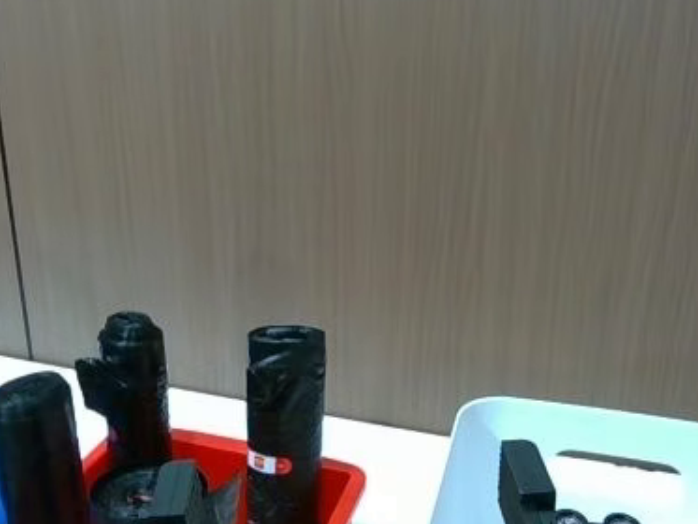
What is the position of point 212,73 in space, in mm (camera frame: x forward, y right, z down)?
(590, -111, -152)

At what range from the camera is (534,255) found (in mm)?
559

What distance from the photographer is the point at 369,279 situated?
1.994 feet

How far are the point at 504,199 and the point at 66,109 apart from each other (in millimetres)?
385

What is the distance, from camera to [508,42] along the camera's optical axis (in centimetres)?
51.4

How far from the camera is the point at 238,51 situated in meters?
0.577

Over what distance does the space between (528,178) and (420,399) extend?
0.211 m

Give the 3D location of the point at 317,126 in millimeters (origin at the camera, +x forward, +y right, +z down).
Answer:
(578, -25, -107)

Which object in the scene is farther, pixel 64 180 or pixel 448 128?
pixel 64 180

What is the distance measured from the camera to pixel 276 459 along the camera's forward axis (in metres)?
0.425

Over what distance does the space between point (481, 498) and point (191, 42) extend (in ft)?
1.332

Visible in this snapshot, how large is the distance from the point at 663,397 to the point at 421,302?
0.644ft

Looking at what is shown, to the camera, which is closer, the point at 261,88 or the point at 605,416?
the point at 605,416

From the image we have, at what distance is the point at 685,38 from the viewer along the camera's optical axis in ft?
1.570

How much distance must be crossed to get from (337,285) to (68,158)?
0.271m

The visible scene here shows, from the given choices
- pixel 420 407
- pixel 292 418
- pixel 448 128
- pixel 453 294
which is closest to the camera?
pixel 292 418

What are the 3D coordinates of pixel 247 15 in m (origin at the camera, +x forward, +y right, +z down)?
(0.566, -0.079, -0.191)

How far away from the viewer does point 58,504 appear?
0.368 m

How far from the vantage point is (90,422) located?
2.134 feet

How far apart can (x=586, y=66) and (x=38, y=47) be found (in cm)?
45.4

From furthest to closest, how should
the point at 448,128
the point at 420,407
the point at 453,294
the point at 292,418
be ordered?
the point at 420,407 → the point at 453,294 → the point at 448,128 → the point at 292,418

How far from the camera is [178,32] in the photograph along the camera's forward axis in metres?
0.587

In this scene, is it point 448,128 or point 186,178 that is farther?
point 186,178
